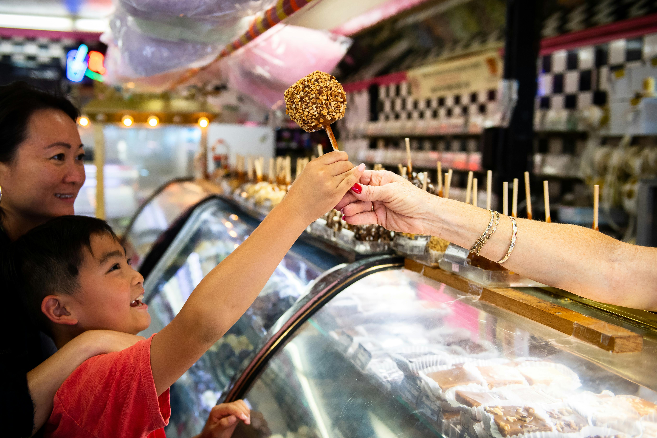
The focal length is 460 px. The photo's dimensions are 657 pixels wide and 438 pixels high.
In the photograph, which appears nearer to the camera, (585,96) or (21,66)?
(585,96)

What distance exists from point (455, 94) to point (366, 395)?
17.5 feet

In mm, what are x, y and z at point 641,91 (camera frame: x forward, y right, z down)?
(3885, 2646, -1078)

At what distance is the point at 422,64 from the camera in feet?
21.3

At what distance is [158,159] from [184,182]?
74.7 inches

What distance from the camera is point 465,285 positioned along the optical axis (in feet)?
4.75

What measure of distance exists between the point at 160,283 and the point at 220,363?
1134mm

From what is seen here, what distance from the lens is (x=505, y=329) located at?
124 centimetres

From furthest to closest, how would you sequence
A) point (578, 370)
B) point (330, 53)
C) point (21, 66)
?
point (21, 66) > point (330, 53) > point (578, 370)

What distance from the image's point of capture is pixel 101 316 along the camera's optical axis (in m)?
1.21

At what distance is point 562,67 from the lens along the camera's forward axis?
485 cm

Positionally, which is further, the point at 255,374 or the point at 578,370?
the point at 255,374

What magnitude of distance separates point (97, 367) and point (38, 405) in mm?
159

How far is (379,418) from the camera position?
1.21 metres

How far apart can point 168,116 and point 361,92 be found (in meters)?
4.20

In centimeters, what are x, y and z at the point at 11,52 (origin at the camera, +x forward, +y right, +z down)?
(824, -569, -298)

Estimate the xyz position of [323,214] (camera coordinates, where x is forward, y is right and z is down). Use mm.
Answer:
(968, -11, -10)

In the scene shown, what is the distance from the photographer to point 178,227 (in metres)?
3.31

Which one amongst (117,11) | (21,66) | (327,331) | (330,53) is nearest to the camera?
(327,331)

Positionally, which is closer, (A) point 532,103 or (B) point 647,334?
(B) point 647,334

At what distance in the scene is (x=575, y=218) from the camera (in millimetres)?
4379

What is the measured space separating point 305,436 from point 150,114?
13.6ft

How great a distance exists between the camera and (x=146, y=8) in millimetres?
2061
